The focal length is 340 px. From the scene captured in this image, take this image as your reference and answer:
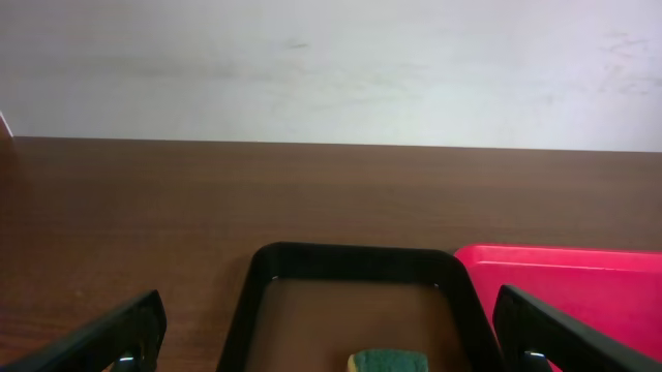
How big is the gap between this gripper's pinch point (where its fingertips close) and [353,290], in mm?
231

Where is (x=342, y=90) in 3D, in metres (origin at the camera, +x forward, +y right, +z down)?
(0.581, 0.019, -0.167)

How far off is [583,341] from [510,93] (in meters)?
0.62

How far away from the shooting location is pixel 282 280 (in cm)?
32.1

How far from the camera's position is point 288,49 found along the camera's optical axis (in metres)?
0.54

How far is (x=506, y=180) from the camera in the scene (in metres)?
0.53

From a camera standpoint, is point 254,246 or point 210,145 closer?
point 254,246

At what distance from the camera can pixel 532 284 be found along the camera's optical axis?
334 millimetres

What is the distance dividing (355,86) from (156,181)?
0.35 meters

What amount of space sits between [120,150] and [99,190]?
13.9 centimetres

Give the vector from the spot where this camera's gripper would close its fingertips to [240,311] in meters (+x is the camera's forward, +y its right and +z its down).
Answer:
(0.149, -0.066, 0.057)

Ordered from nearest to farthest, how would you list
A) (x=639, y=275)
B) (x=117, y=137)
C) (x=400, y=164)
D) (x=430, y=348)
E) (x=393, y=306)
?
(x=430, y=348)
(x=393, y=306)
(x=639, y=275)
(x=400, y=164)
(x=117, y=137)

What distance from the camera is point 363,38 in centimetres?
53.8

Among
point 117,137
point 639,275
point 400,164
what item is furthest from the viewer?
point 117,137

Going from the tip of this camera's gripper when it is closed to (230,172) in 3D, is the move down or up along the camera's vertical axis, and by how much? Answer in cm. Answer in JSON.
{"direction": "up", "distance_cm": 5.6}

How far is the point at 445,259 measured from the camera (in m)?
0.31

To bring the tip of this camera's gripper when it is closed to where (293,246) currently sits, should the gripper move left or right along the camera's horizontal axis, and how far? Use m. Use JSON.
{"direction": "left", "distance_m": 0.035}

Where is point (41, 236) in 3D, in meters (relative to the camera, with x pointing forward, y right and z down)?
(0.366, -0.319, 0.054)

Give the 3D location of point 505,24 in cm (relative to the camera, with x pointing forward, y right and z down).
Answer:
(53.2, 27.7, -26.0)

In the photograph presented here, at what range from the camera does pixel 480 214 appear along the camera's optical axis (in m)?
0.44

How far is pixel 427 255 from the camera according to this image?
310mm

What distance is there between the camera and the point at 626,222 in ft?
1.45

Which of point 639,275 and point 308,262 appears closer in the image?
point 308,262

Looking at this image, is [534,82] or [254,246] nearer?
[254,246]

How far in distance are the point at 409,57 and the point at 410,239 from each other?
0.32 m

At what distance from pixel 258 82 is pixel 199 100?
0.361ft

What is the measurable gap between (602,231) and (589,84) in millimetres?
310
